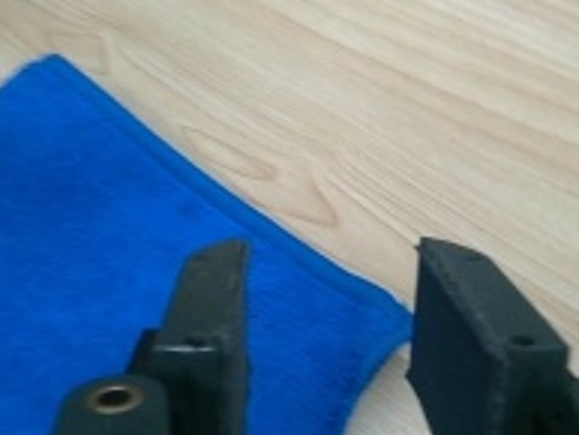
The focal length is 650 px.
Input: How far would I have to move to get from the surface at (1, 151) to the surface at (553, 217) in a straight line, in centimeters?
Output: Measured in 3D, the distance from the surface at (1, 151) to the surface at (553, 217) is 17.1 centimetres.
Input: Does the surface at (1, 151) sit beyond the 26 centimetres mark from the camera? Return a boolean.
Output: false
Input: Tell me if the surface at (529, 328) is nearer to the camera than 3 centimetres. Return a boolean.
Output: false
